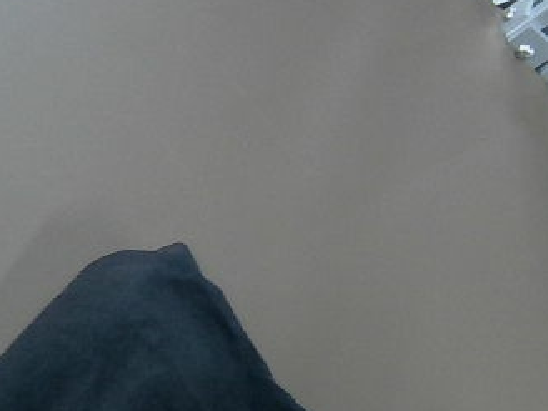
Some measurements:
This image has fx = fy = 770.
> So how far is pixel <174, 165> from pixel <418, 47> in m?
0.207
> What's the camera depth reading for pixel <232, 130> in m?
0.395
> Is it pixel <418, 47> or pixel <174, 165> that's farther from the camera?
pixel <418, 47>
